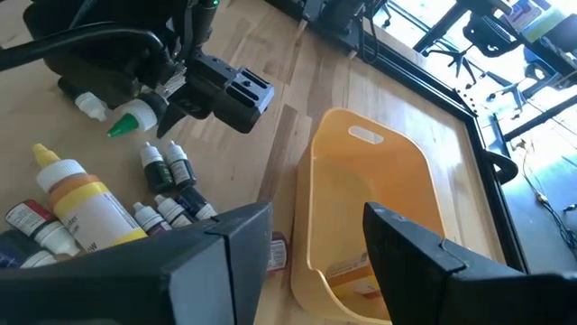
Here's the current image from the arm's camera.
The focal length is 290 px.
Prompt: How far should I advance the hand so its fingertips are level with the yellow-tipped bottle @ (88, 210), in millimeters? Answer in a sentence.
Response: The fingertips would come level with the yellow-tipped bottle @ (88, 210) after a forward move of 80 mm.

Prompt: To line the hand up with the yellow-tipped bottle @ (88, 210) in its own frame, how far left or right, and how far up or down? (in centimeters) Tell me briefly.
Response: Shift 15.3 cm left and 4.6 cm down.

